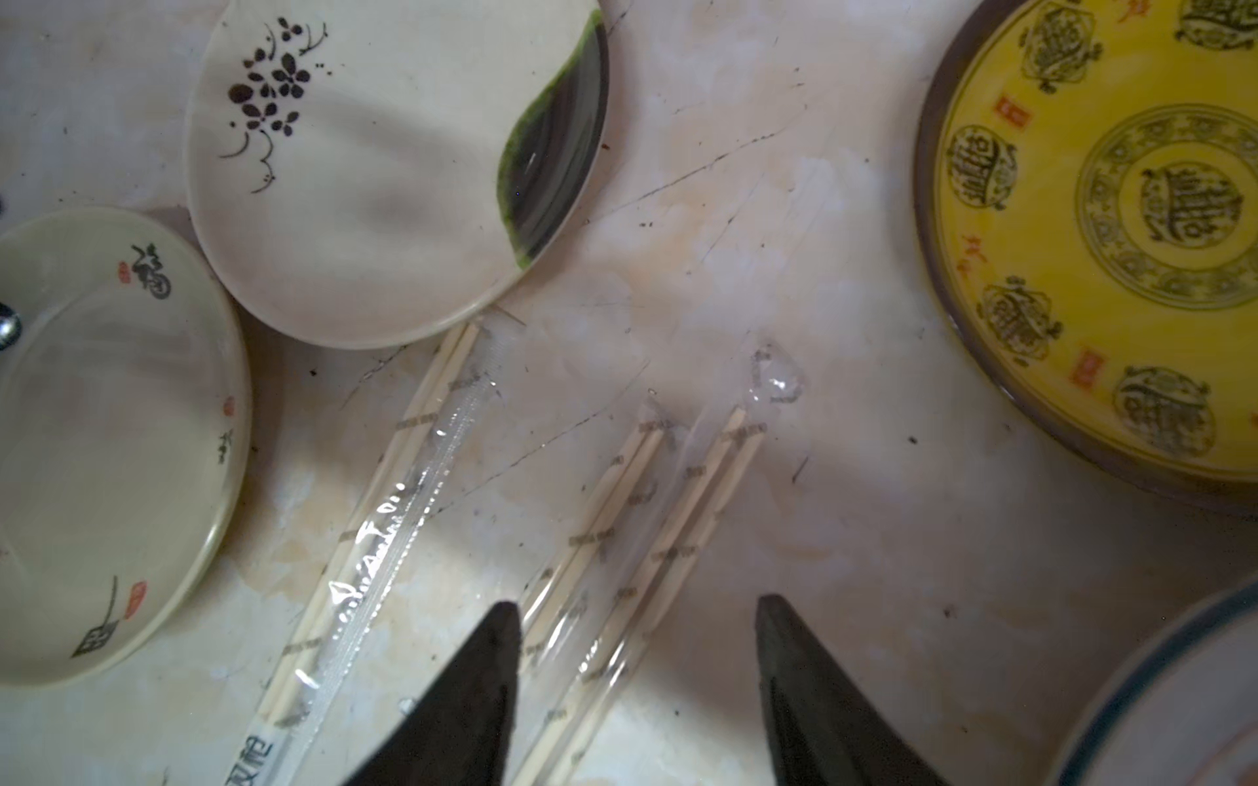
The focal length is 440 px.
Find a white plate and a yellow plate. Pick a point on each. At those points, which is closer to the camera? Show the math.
White plate: at (124, 369), depth ≈ 16.5 cm
Yellow plate: at (1085, 181), depth ≈ 13.0 cm
Comparison: 13.0 < 16.5
Answer: yellow plate
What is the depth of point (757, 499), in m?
0.135
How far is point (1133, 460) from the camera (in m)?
0.112
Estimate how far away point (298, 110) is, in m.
0.168
